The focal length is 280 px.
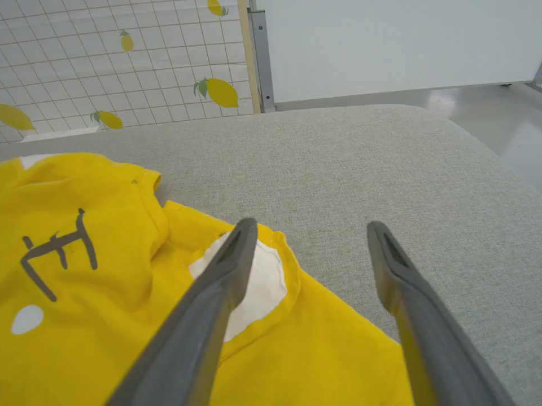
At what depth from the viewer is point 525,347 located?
148 millimetres

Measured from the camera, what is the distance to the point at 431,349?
0.057 meters

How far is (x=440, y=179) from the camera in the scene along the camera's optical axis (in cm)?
25.9

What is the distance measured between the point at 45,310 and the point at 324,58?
0.971 meters

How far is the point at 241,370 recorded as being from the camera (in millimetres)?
142

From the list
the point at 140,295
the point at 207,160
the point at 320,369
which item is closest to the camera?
the point at 320,369

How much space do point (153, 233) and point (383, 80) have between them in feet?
3.394

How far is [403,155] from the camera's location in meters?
0.287

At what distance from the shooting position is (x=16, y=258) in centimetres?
18.1

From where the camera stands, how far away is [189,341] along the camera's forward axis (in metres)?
0.062

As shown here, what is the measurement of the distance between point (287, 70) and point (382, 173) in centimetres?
79.1

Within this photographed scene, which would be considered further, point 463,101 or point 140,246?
point 463,101

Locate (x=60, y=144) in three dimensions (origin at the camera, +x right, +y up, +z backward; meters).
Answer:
(-0.242, 0.068, -0.341)

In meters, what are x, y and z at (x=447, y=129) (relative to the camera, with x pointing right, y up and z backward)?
(0.229, 0.095, -0.334)

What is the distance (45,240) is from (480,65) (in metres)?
1.309

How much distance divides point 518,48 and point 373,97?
0.562 meters

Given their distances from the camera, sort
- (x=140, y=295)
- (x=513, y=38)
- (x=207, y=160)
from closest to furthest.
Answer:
(x=140, y=295) < (x=207, y=160) < (x=513, y=38)

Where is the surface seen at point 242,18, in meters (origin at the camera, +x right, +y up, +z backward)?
(-0.069, 0.452, -0.683)

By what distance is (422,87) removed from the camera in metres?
0.994

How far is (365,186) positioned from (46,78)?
2.904 ft

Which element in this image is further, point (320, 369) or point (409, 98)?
point (409, 98)

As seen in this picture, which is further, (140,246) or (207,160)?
(207,160)

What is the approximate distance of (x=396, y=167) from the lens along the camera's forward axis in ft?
0.895
